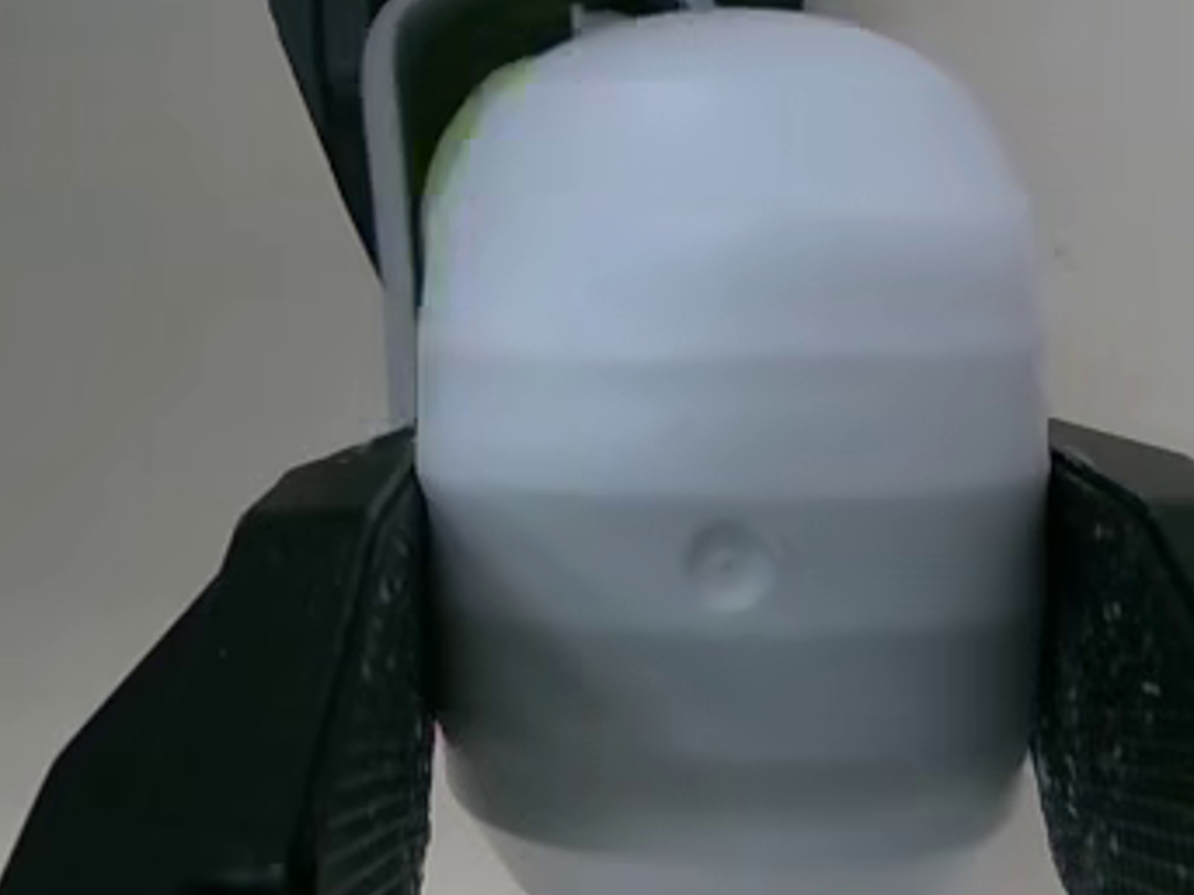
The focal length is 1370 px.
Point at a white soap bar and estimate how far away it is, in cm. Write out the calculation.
Pixel: (732, 398)
Edges: (422, 480), (1042, 480)
Apparent span = 1042 - 422 = 620 px
Real span: about 3.9 cm
Depth = focal length * real span / apparent span = 1370 * 3.9 / 620 = 8.6 cm
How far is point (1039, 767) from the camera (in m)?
0.091
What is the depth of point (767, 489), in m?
0.080
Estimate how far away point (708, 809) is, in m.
0.084
